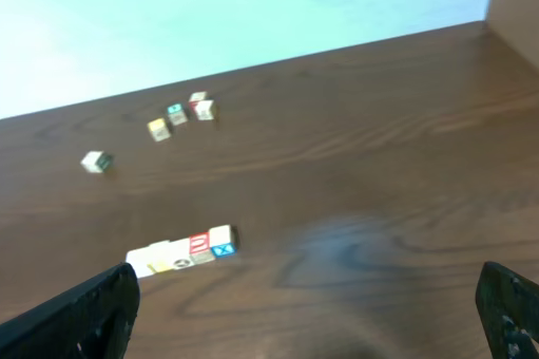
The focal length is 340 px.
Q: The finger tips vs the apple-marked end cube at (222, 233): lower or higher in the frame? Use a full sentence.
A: The finger tips are lower in the frame.
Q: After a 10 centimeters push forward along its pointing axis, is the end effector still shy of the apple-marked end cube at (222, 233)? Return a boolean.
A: True
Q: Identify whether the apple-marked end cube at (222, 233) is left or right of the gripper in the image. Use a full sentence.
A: The apple-marked end cube at (222, 233) lies to the gripper's left.
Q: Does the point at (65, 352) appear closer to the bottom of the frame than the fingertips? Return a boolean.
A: True.
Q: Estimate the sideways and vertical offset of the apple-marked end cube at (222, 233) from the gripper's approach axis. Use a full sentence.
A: The in-plane displacement from the gripper axis to the apple-marked end cube at (222, 233) amounts to 11.7 centimeters to the left and 21.9 centimeters down.
